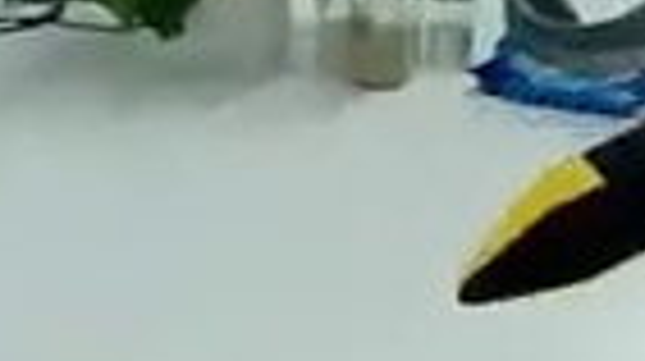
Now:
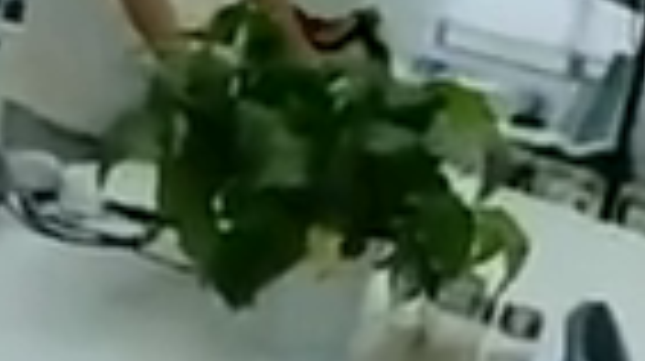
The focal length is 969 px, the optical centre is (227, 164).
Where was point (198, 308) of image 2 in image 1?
[130, 53]
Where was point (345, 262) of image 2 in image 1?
out of view
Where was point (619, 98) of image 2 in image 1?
out of view
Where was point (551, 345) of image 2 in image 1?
out of view
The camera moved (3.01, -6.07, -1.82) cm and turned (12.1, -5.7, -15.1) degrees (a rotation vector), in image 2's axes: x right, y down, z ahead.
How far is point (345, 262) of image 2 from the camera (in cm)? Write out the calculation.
Same point in image 1: out of view, so can't triangulate
Depth ≈ 87.4 cm
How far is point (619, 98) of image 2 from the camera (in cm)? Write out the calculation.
Same point in image 1: out of view, so can't triangulate
Depth ≈ 223.4 cm
